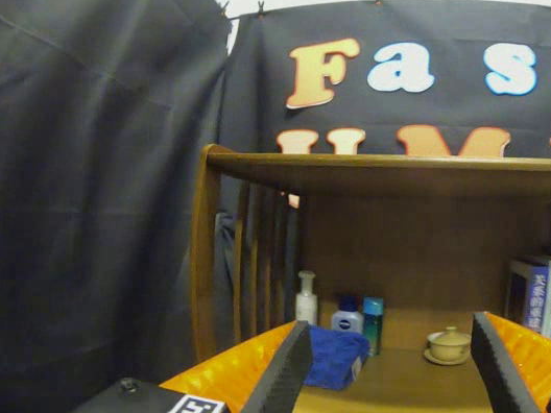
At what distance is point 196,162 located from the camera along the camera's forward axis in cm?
142.1

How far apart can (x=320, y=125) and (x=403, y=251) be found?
2.717 feet

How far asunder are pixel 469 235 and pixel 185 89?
1245mm

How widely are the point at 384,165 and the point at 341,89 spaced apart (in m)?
1.115

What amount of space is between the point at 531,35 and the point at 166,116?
5.338ft

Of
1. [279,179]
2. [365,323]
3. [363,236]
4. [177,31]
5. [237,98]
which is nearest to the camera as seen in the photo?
[279,179]

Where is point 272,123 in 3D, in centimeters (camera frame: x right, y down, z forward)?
(-2.5, -41.1, 147.4)

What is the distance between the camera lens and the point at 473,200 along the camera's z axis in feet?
2.156

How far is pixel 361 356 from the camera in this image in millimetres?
602

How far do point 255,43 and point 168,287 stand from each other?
4.521 feet

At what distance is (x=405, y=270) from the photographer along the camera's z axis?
27.98 inches

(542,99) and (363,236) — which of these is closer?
(363,236)

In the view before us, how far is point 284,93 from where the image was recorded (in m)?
1.484

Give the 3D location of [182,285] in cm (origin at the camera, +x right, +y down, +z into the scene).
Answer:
(-39.1, 35.1, 130.6)

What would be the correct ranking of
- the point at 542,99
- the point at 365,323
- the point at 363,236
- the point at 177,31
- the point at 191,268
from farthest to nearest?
1. the point at 177,31
2. the point at 542,99
3. the point at 363,236
4. the point at 365,323
5. the point at 191,268

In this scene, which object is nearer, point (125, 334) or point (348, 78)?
point (125, 334)

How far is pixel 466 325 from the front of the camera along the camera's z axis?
2.076 feet

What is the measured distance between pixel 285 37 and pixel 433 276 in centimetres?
150.8

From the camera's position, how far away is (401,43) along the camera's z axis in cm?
129.7

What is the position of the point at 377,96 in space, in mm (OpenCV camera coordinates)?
(396, -520, 1289)

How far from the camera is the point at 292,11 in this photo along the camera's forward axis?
1.605 metres

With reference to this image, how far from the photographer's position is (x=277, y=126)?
1.461 meters

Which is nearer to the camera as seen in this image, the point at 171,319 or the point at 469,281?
the point at 469,281
